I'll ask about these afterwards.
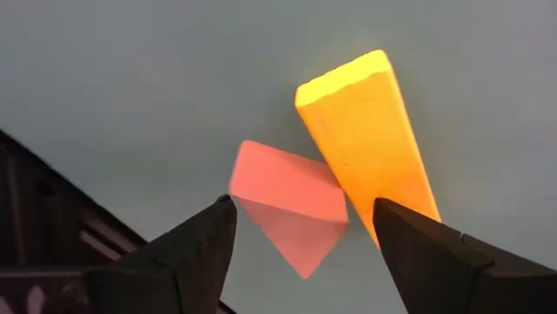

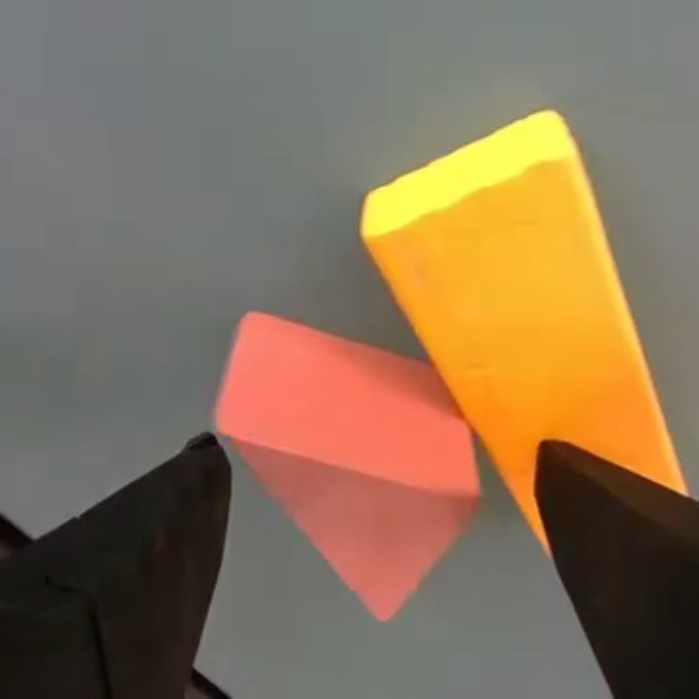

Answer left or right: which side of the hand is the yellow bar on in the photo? right
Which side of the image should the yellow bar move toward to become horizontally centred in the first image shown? left
